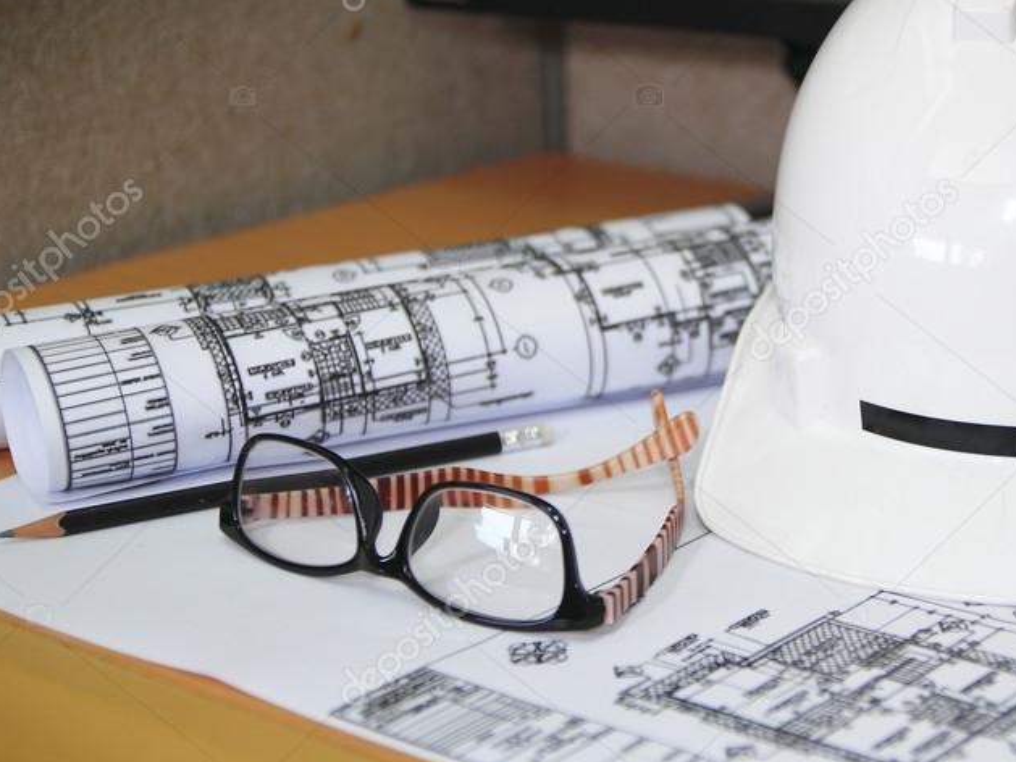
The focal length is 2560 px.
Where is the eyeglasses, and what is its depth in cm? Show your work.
Location: (449, 527)
Edges: (222, 510), (674, 543)
Size in pixels = sqrt((674 - 222)^2 + (543 - 510)^2) = 453 px
True size: about 14.4 cm
Distance = focal length * true size / size in pixels = 2560 * 14.4 / 453 = 81.4 cm
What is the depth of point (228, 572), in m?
0.797
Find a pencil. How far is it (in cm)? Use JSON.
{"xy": [226, 488], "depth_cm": 84.7}
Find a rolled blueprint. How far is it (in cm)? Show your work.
Location: (385, 360)
Edges: (8, 425), (761, 288)
Size in pixels = sqrt((761 - 8)^2 + (425 - 288)^2) = 765 px
True size: about 26.9 cm
Distance = focal length * true size / size in pixels = 2560 * 26.9 / 765 = 90.0 cm
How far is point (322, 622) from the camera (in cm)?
76.4
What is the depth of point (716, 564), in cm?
79.7
